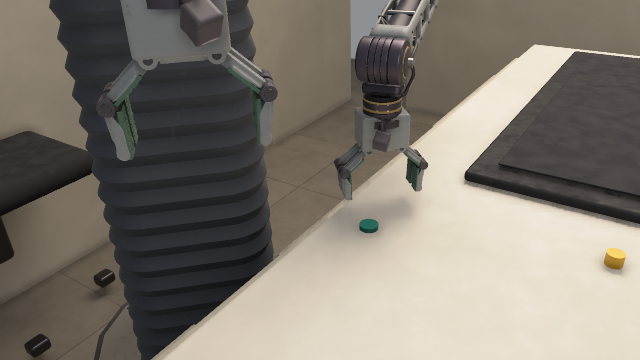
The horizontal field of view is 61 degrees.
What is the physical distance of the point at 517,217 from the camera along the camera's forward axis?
0.92 m

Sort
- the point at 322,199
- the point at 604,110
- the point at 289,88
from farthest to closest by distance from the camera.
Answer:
1. the point at 289,88
2. the point at 322,199
3. the point at 604,110

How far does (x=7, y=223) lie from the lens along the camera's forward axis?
1837 millimetres

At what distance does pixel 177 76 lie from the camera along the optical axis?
0.86 m

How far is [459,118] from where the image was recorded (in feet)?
4.31

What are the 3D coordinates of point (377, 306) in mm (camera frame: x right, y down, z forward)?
(78, 172, 736)

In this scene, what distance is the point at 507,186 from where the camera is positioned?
98.9 centimetres

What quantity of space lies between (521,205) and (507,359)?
374 millimetres

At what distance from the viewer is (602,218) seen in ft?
2.98

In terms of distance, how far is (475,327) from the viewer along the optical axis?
2.280 feet

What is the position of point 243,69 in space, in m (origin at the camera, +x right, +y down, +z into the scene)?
(-0.066, -0.096, 0.468)

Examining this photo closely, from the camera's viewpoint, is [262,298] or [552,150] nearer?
[262,298]

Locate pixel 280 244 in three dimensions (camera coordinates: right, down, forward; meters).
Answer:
(-0.157, 0.257, 2.154)

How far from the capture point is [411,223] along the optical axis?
0.91 meters

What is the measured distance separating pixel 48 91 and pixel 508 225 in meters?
1.60

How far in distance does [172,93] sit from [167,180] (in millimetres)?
158

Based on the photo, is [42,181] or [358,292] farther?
[42,181]

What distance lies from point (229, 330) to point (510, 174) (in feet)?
1.97

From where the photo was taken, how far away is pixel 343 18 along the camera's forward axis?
3282 millimetres

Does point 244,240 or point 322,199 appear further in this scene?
point 322,199

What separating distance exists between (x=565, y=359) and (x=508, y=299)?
11.3 cm

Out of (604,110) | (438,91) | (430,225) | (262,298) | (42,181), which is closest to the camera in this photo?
(262,298)

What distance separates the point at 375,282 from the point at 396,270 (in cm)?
4.3
